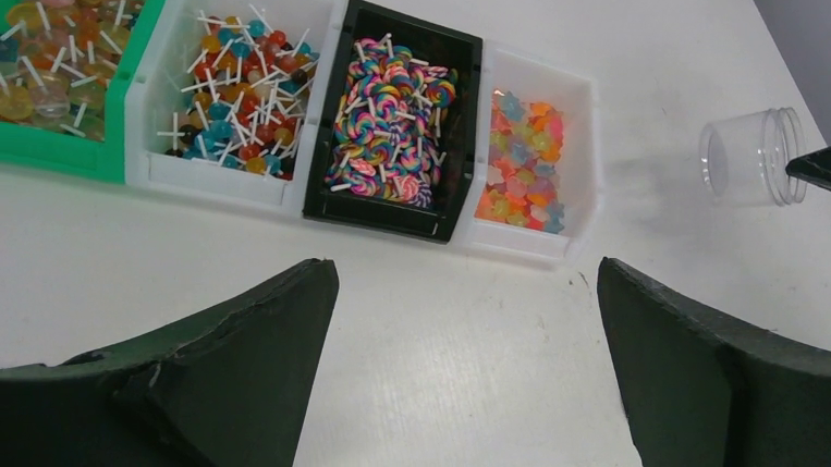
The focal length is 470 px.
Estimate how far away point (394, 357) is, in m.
0.381
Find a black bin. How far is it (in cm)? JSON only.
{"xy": [443, 47], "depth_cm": 42.3}
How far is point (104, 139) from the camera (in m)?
0.338
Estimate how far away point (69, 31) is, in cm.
34.9
